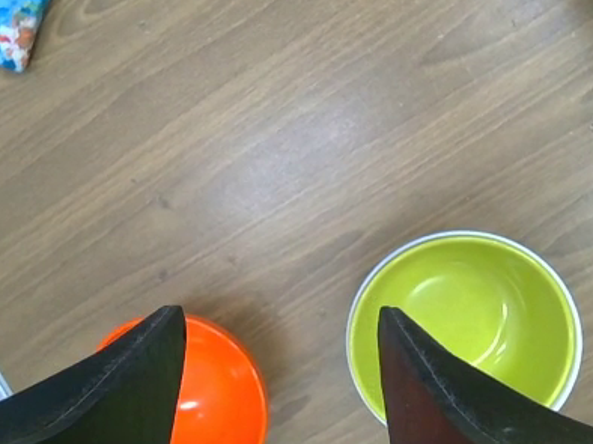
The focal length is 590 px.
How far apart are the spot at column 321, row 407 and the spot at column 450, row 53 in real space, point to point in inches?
About 9.2 in
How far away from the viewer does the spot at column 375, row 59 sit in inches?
About 14.0 in
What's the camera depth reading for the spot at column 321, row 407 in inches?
About 15.0 in
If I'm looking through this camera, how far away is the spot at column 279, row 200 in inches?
About 14.7 in
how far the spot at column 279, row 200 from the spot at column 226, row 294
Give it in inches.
About 2.8 in
